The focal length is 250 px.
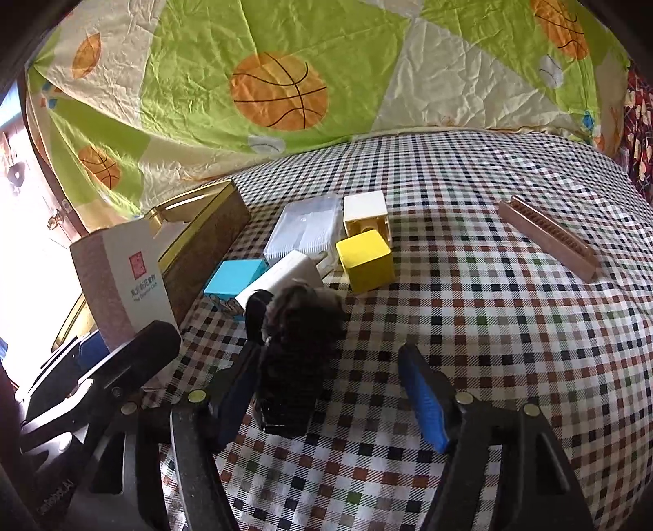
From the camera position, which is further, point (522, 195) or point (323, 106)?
point (323, 106)

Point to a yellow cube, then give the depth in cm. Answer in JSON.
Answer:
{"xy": [365, 259], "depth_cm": 14.6}

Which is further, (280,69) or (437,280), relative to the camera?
(280,69)

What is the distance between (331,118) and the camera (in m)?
0.345

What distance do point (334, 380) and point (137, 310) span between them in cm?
10.2

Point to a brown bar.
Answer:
[549,241]

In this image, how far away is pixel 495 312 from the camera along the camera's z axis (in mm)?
122

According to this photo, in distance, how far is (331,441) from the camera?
10.2 centimetres

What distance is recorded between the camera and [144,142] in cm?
38.2

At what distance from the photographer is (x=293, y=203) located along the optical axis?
228 mm

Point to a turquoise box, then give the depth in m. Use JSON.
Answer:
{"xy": [233, 278], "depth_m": 0.159}

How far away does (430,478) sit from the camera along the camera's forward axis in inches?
3.04

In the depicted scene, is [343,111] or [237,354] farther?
[343,111]

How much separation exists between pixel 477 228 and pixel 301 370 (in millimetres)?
167

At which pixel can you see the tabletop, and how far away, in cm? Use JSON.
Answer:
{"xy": [490, 327], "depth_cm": 11.8}

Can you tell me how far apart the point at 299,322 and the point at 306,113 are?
0.373 m

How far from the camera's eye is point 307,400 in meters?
0.101

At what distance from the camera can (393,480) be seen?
0.267 feet

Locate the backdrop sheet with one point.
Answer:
[204,61]

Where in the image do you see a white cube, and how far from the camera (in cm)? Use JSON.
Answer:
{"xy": [365, 208], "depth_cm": 17.3}

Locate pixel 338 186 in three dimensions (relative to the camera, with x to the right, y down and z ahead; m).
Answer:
(0.011, -0.112, 0.281)

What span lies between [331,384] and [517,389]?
3.86 inches

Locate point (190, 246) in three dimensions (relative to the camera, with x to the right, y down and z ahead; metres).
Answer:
(-0.126, -0.031, 0.202)
